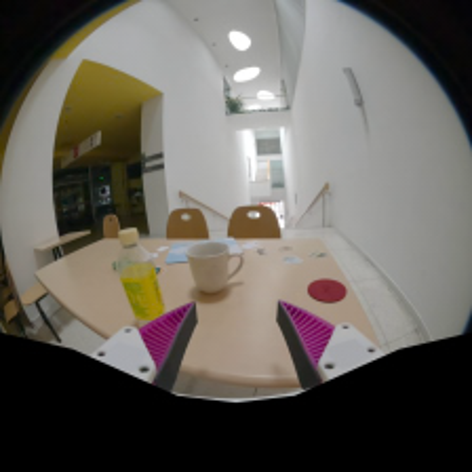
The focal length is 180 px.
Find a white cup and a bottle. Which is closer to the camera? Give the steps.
White cup: pixel (209, 262), depth ≈ 34.4 cm
Bottle: pixel (135, 266), depth ≈ 24.4 cm
Comparison: 24.4 < 34.4
Closer: bottle
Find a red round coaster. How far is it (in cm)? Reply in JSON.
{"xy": [327, 291], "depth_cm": 34.0}
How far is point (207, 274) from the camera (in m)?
0.355
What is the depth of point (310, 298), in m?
0.333
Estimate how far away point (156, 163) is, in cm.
322.8
